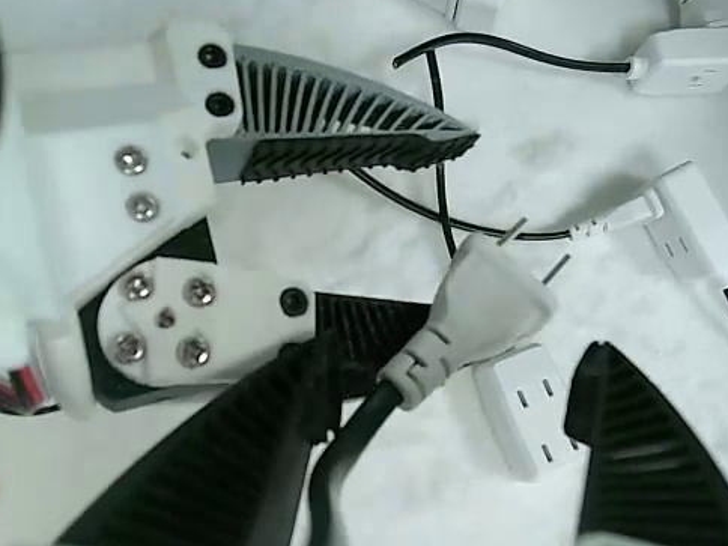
<question>closer to camera: the spot at (644, 220) or the spot at (163, 68)? Format: JSON</question>
<answer>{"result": "spot at (163, 68)"}</answer>
<question>Of the spot at (288, 352) and the spot at (703, 130), which has the smaller depth? Format: JSON</question>
<answer>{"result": "spot at (288, 352)"}</answer>
<question>What's the distance to the spot at (451, 233) from the camera position (centimetres)? Format: JSON</question>
<answer>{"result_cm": 30.4}</answer>
<question>Could you estimate how far the spot at (53, 423) is from the camera (centimetres)? Format: JSON</question>
<answer>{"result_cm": 25.9}</answer>
<question>Is the spot at (346, 56) more distant from the camera than 70 centimetres? Format: JSON</question>
<answer>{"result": false}</answer>
<question>Estimate the distance that separates the spot at (451, 233) and the spot at (346, 56). Answer in centimetres. Format: JSON</question>
<answer>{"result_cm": 10.0}</answer>
<question>Now find how far the spot at (644, 220) is from the spot at (53, 423). Answer in centimetres. Format: JSON</question>
<answer>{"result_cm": 26.5}</answer>
